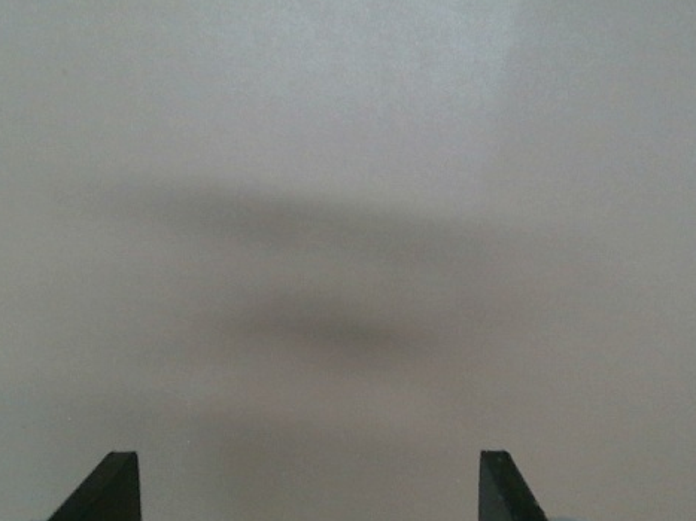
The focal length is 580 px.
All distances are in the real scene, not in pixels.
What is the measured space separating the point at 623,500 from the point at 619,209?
10.29 inches

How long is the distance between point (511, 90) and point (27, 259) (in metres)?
0.397

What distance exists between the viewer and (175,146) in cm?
43.2

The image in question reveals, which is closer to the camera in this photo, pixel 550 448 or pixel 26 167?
pixel 26 167

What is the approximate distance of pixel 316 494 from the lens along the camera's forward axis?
1.672ft

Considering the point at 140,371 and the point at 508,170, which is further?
the point at 140,371

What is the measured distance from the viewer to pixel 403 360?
0.476 m

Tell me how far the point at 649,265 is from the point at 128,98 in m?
0.420

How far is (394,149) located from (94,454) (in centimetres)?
36.4

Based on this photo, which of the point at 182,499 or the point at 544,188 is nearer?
the point at 544,188

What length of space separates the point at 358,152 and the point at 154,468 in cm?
32.3

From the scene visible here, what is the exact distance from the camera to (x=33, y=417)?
1.614 feet

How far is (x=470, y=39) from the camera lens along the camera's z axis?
411 mm

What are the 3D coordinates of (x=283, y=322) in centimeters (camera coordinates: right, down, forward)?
(-5.2, 4.9, 46.8)

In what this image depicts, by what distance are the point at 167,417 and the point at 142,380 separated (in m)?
0.039

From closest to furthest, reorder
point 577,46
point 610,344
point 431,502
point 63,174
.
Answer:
point 577,46
point 63,174
point 610,344
point 431,502

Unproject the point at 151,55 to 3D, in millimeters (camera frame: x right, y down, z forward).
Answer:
(-144, -150, 416)

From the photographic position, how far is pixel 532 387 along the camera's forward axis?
481 mm

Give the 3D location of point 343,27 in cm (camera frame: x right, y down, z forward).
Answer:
(-0.3, -16.8, 41.0)

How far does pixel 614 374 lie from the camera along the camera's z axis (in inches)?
18.80

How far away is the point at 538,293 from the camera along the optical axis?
18.11 inches

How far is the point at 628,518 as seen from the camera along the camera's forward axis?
20.21 inches

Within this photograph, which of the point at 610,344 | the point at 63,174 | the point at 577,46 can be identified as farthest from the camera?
the point at 610,344
